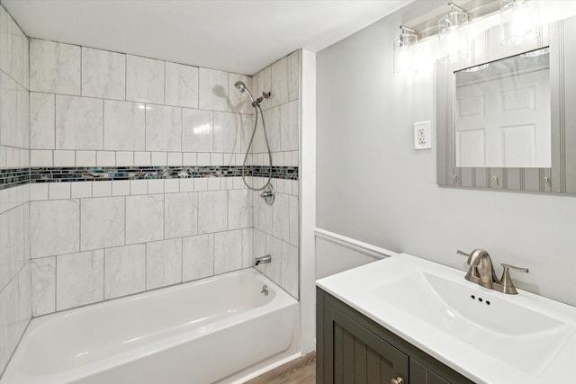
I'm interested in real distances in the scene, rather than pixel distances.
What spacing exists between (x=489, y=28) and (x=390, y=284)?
3.73 ft

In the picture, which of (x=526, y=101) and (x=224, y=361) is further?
(x=224, y=361)

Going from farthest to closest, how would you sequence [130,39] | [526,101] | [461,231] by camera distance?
1. [130,39]
2. [461,231]
3. [526,101]

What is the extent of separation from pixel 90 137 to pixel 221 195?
1.07 meters

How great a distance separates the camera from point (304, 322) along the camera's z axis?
217 centimetres

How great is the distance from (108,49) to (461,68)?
7.36 ft

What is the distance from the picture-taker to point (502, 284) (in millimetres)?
1090

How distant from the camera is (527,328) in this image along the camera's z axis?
3.14 ft

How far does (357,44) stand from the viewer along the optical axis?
1757 millimetres

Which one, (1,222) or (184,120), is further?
(184,120)

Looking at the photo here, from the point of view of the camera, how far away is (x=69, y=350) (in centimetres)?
192

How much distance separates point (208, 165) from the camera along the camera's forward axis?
2.51 m

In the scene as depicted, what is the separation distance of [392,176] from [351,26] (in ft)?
3.07

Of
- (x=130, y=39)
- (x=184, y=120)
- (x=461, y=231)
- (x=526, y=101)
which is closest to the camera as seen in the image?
(x=526, y=101)

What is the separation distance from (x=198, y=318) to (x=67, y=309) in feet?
3.03

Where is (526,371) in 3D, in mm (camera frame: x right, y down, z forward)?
(624, 472, 749)

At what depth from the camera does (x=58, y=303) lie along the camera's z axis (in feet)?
6.51

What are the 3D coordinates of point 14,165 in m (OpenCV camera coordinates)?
(-1.50, -0.14, 1.57)

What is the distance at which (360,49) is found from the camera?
5.71 feet

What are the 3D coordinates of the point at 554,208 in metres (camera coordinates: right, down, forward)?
(0.95, 0.06, 1.02)

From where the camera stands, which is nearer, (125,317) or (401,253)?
(401,253)

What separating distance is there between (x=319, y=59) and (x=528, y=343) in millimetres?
1925

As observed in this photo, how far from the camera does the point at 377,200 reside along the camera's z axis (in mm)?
1670
